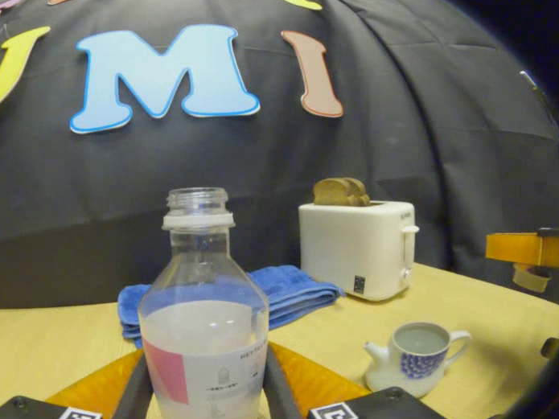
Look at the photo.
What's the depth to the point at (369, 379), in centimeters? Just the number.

20.0

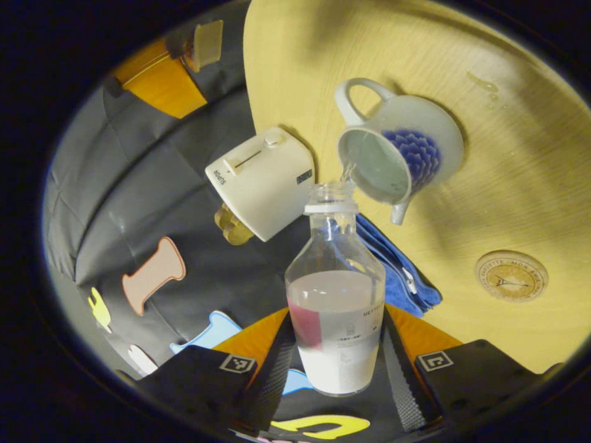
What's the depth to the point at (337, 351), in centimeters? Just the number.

9.1

